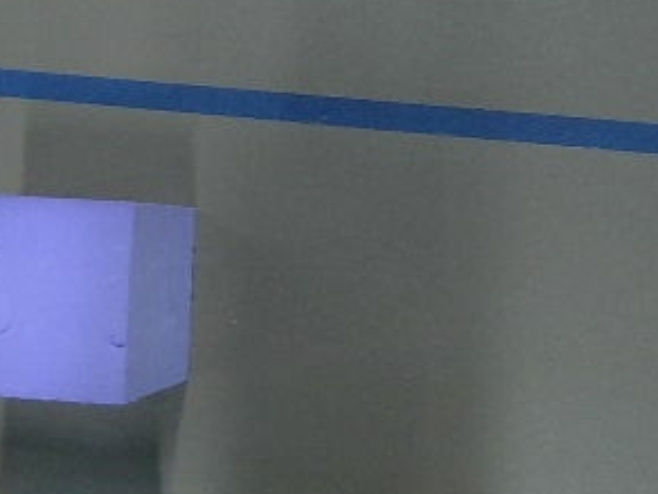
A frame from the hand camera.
Point (271, 228) has a depth from the camera of 37.4 cm.
Point (336, 122) has a depth from the camera of 36.9 cm.
Point (611, 16) has a depth from the camera of 35.2 cm.
Point (406, 181) has a depth from the camera of 36.5 cm.
Point (413, 23) has a depth from the camera of 36.4 cm.
Point (535, 274) has a depth from the camera of 35.8 cm.
The direct distance between point (413, 23) and point (566, 416) works out to 14.7 cm.
The distance separating point (406, 181) and point (535, 274) is roughly 5.5 cm.
